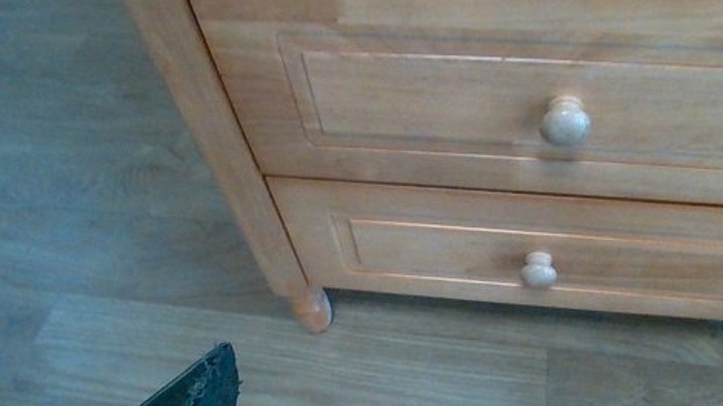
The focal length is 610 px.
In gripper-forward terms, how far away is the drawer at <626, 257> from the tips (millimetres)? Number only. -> 288
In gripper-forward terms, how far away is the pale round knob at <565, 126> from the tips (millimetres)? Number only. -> 219
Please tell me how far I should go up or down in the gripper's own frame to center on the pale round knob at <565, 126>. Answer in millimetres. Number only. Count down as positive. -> 44
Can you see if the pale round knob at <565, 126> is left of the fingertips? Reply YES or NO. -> NO
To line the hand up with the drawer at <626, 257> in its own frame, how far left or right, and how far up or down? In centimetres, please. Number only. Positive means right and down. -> (13.3, 16.9)
